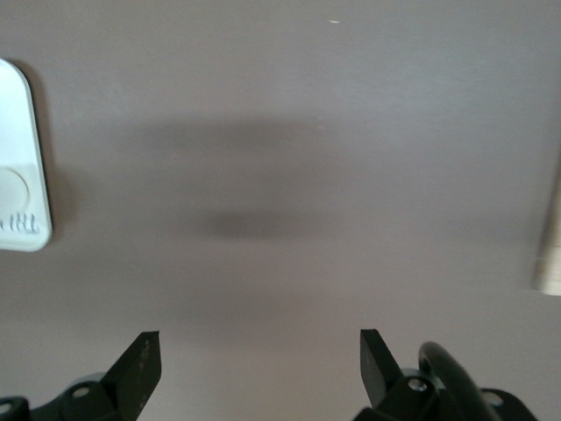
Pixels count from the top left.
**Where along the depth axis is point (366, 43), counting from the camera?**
It's 0.322 metres away.

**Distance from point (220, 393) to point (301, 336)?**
Straight line: 0.149 metres.

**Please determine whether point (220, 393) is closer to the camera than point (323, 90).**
no

